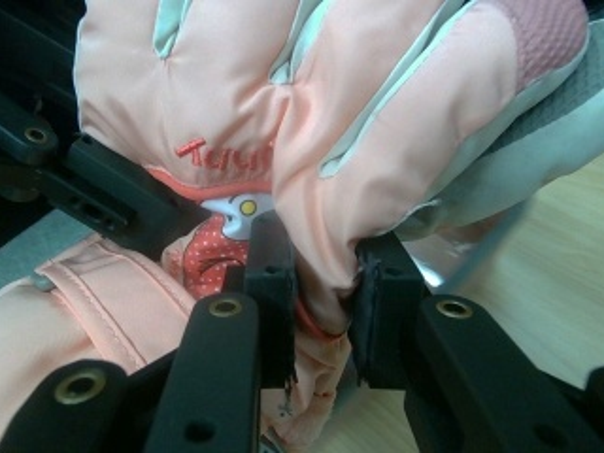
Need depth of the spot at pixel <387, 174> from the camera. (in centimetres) That's 7.8 cm.
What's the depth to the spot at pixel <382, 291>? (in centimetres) Looks like 7.6 cm.
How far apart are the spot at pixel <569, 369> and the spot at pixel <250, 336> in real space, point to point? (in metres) That's roughly 0.261 m.
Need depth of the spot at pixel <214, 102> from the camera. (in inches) Looks like 3.4 in.
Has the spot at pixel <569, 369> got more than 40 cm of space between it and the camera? no
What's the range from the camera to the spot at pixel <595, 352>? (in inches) Depth: 10.0 in.
